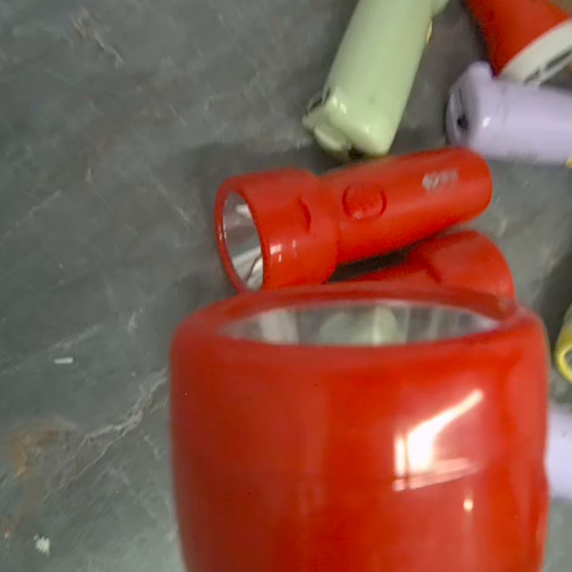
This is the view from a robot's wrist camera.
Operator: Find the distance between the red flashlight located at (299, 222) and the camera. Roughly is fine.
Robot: The red flashlight located at (299, 222) is at a depth of 20 centimeters.
